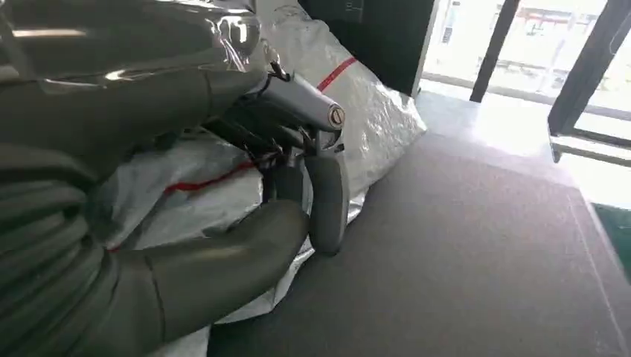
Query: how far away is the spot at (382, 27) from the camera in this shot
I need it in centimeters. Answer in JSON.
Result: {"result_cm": 25.8}
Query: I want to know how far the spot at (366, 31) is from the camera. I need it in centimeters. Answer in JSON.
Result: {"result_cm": 26.5}
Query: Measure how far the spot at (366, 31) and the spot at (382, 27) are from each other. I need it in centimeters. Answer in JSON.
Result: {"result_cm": 1.4}
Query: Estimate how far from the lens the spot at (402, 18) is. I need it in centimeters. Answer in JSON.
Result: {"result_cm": 24.8}
